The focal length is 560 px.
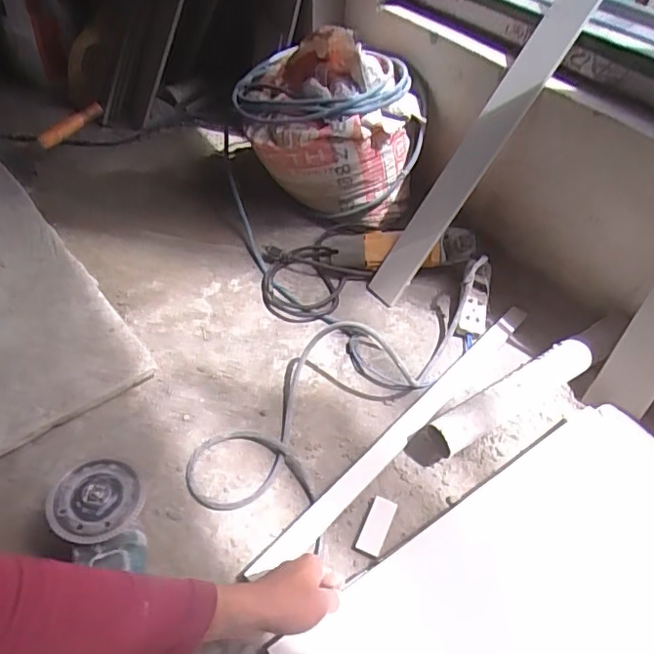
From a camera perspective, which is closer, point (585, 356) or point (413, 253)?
point (585, 356)

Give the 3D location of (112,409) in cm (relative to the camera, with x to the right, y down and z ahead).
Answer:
(-29.8, 11.5, 77.4)

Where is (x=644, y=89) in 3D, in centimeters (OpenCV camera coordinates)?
(41.0, -30.7, 71.8)

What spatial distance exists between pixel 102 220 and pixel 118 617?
0.78 m

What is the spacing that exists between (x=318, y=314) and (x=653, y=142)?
1.656 ft

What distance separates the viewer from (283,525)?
679 mm

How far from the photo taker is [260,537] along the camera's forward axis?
66.5 cm

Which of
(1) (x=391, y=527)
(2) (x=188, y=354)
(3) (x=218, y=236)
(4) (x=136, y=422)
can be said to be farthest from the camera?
(3) (x=218, y=236)

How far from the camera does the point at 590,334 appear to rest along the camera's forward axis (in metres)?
0.83

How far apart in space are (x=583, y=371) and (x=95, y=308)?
724 millimetres

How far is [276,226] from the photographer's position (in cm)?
100.8

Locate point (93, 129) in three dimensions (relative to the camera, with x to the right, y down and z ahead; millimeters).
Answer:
(-493, -416, 1171)

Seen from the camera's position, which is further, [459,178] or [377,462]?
[459,178]

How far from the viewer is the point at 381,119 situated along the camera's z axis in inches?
34.17

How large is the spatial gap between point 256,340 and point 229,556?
328 millimetres

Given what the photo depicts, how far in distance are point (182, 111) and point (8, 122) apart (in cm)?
34.1

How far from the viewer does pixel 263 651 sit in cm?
58.0

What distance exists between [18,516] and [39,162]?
67.6 cm

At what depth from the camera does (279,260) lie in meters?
0.95

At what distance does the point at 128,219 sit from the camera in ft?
3.36

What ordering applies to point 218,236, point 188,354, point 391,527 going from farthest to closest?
point 218,236
point 188,354
point 391,527

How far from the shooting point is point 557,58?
75.6 cm

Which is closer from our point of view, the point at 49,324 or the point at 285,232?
the point at 49,324
